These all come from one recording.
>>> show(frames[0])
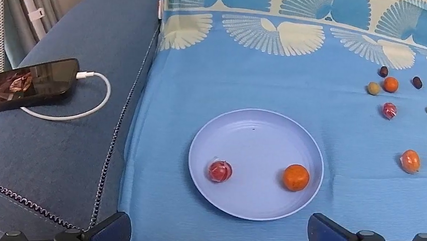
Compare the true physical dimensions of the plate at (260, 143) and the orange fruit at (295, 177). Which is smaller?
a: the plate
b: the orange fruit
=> b
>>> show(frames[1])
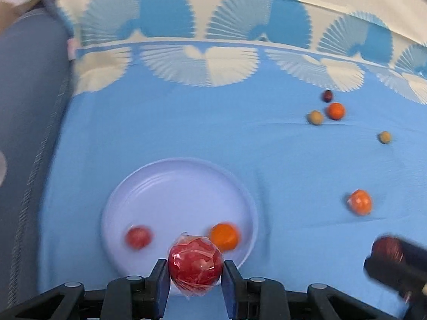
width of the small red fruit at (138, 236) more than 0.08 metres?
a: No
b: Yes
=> a
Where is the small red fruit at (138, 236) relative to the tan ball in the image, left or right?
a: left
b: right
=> a
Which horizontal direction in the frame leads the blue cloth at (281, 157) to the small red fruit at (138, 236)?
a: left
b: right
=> a
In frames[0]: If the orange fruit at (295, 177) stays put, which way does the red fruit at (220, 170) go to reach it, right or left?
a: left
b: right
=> b
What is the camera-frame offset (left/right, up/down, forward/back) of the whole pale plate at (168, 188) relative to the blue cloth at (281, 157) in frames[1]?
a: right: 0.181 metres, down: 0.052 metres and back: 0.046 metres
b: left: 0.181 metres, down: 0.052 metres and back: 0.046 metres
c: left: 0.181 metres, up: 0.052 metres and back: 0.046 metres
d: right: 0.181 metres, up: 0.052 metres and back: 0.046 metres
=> b
